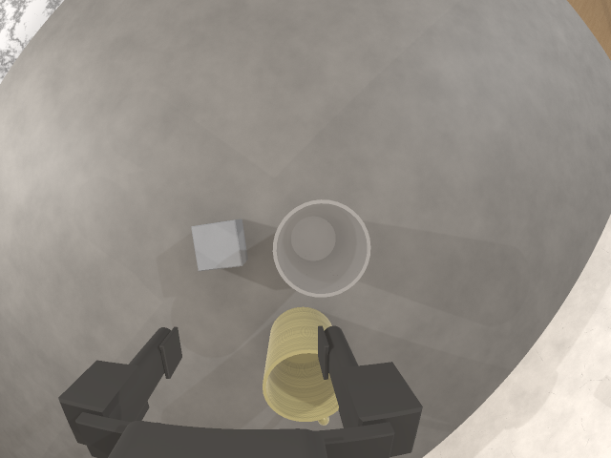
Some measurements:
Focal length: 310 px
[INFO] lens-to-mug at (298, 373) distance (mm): 324
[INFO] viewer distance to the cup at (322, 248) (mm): 342
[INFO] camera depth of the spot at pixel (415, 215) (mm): 350
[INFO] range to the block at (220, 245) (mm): 295
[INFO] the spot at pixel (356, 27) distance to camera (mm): 332
